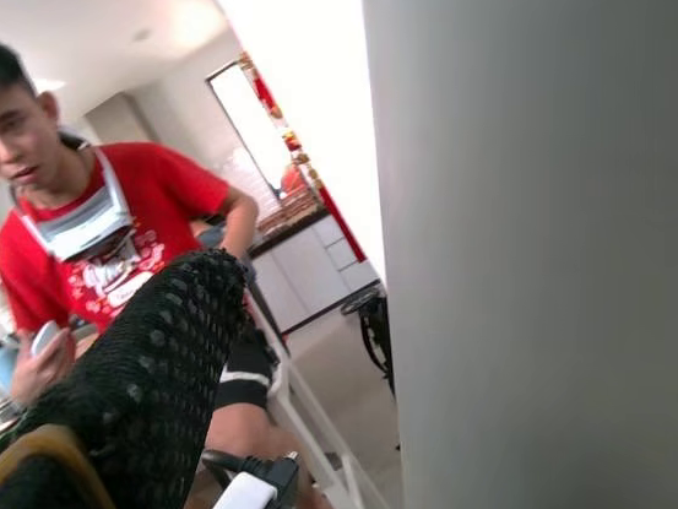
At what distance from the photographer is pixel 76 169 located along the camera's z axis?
0.961m

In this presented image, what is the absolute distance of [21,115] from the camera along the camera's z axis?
0.846 metres

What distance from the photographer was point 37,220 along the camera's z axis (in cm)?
96.8

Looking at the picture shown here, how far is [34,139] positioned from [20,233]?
22.5 centimetres

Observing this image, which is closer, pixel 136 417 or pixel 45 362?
pixel 136 417

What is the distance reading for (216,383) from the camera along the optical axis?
8.1 centimetres

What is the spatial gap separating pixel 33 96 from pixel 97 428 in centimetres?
100.3

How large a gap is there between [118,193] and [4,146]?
202mm

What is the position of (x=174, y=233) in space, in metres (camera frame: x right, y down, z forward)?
(-0.348, -0.045, 1.057)

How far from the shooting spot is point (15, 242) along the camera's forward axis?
0.988 metres

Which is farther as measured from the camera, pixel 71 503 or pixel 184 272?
pixel 184 272

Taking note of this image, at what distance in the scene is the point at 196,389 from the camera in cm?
7.4

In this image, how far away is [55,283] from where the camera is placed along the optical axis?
1.011 meters

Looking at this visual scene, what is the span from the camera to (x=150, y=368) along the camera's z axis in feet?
0.221

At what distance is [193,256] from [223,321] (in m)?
0.015

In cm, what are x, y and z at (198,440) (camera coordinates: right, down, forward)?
(-2.1, 2.7, 7.3)

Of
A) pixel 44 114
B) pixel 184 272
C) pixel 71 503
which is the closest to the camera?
pixel 71 503

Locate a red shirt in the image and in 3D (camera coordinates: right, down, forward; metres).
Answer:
[106, 243], at (-0.461, -0.023, 0.989)
